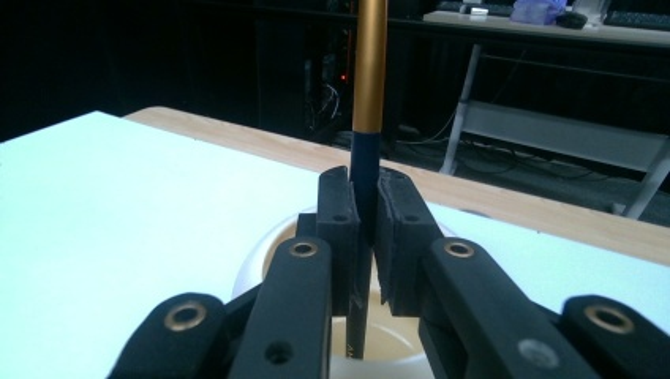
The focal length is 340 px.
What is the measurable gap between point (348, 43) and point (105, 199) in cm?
173.8

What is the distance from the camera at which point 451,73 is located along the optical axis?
1605mm

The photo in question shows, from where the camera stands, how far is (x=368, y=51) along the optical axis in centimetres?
8.7

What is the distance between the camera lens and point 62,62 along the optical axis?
3.489 ft

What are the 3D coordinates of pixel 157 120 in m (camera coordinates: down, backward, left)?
(-0.111, -0.541, 0.280)

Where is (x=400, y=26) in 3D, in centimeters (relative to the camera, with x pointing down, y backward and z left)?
(-45.4, -94.3, -18.5)

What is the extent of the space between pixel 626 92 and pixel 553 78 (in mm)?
234

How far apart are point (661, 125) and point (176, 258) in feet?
5.336

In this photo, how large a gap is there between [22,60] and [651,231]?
1421mm

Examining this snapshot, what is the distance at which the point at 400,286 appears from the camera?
0.268 ft

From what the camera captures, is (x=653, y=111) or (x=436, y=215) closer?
(x=436, y=215)

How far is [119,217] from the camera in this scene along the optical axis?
31.0cm

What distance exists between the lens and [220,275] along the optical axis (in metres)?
0.256

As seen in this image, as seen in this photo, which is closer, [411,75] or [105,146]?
[105,146]

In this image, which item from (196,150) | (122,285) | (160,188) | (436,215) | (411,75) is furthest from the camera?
(411,75)

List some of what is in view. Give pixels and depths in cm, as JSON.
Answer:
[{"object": "pen", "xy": [367, 95], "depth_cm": 9.0}]

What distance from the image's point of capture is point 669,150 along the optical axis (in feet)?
3.855

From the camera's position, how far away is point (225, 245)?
11.15 inches
